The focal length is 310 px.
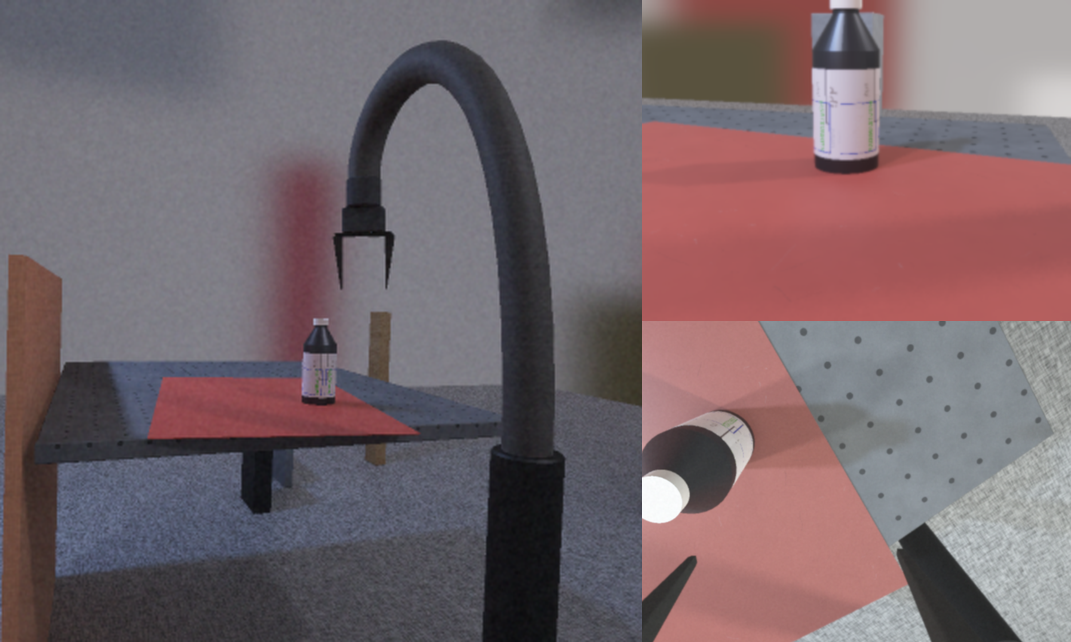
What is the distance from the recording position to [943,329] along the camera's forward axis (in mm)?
332

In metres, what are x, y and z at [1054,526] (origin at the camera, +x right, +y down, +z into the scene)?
(0.768, 0.177, 1.285)

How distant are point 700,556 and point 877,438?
0.866 feet

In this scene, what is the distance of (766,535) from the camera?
37.7 cm

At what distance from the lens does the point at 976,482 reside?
40.0 centimetres

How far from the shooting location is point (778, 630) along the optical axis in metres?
0.429

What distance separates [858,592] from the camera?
16.85 inches

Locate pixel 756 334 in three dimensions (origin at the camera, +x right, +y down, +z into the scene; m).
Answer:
(-0.101, -0.147, 0.301)

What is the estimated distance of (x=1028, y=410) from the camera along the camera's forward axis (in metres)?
0.379

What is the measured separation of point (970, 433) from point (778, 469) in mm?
229

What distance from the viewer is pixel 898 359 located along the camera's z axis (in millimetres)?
334

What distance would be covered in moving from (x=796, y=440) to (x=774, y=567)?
0.170 meters

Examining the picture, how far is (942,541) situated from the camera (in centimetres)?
122.7

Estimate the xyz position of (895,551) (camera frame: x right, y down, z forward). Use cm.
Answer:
(14.8, 27.0, 120.9)

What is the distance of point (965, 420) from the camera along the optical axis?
0.370 meters

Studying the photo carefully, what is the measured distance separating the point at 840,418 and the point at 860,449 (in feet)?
0.138

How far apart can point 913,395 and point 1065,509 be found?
1.187m
